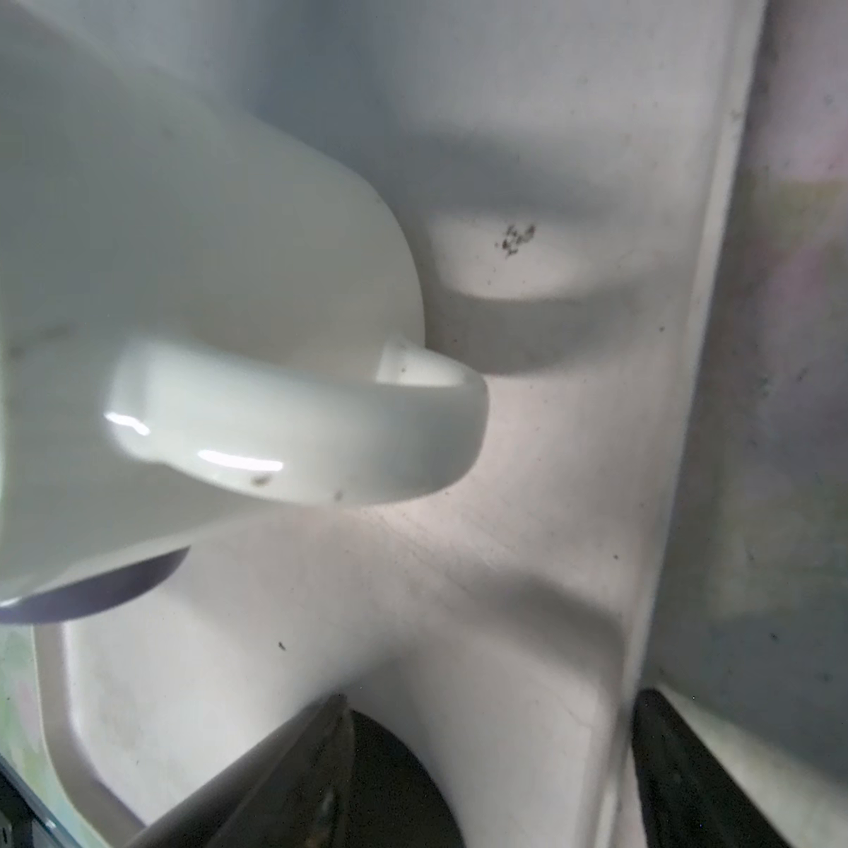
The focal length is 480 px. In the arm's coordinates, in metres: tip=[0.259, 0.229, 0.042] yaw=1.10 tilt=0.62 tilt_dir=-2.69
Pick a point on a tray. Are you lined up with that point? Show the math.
Tray: pixel (542, 128)
Going straight down, the gripper lands at: (534, 650)
Offset right in the picture ~ 0.003 m
Offset up in the picture ~ 0.109 m
Picture right, in the arm's axes = (cos(yaw), sin(yaw)) = (cos(1.10), sin(1.10)) = (0.454, 0.891)
Picture up, in the arm's axes = (-sin(yaw), cos(yaw)) = (-0.891, 0.454)
Move = offset right * picture right + offset up * picture up = 0.003 * (0.454, 0.891) + 0.109 * (-0.891, 0.454) = (-0.096, 0.052) m
Goal = tip + move = (0.259, 0.229) + (-0.096, 0.052) = (0.163, 0.281) m
Distance to move = sqrt((-0.096)**2 + 0.052**2) = 0.109 m
Lined up (within 0.02 m)? 0.109 >= 0.02, so no
